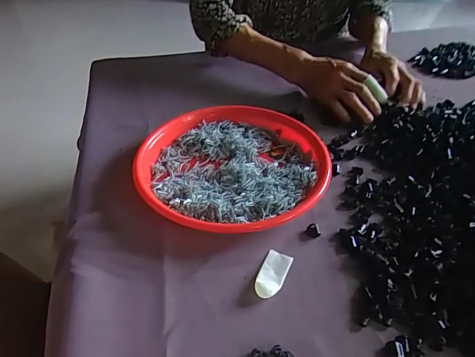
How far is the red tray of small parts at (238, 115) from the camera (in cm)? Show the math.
Endpoints: (132, 168), (331, 168)
Actual span ≈ 25.6 cm
Span in the image = 331 - 132 = 199 px
Focal length ≈ 380 px
Distance = focal length * actual span / span in the image = 380 * 25.6 / 199 = 48.9 cm
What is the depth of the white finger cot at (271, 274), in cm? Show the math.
Endpoints: (281, 253), (262, 298)
Actual span ≈ 4.8 cm
Span in the image = sqrt((281 - 262)^2 + (298 - 253)^2) = 49 px
Distance = focal length * actual span / span in the image = 380 * 4.8 / 49 = 37.2 cm
